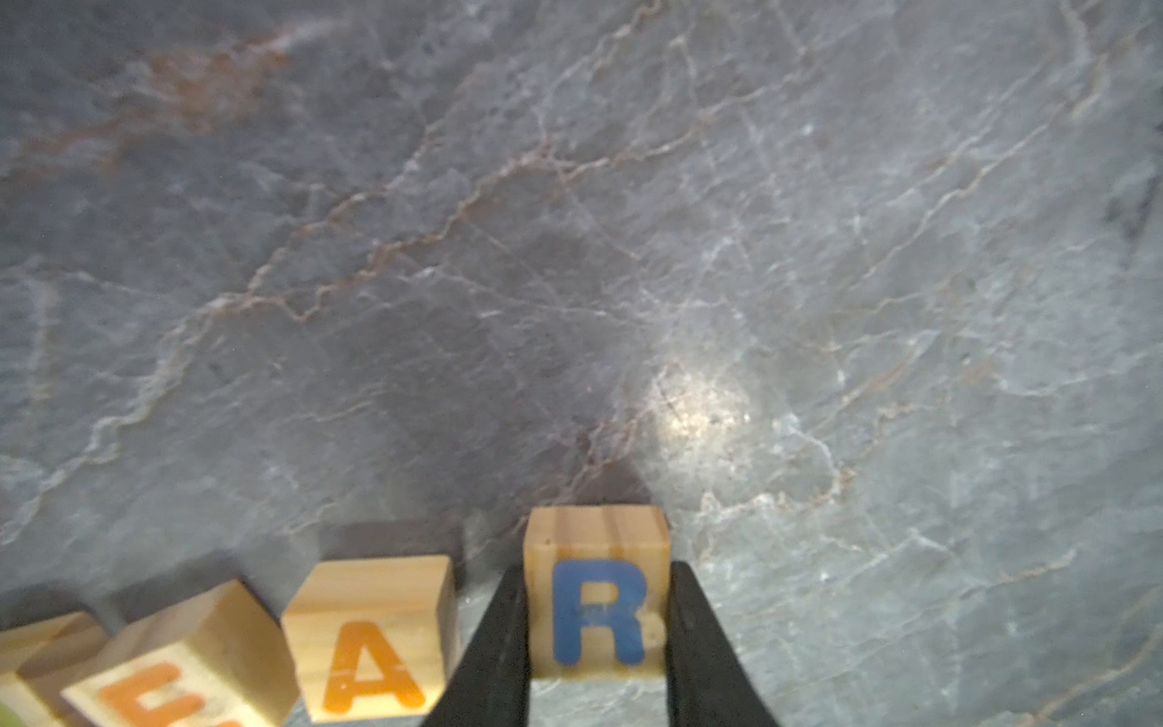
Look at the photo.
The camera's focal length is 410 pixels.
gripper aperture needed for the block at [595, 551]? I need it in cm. 2.8 centimeters
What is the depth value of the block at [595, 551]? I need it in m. 0.079 meters
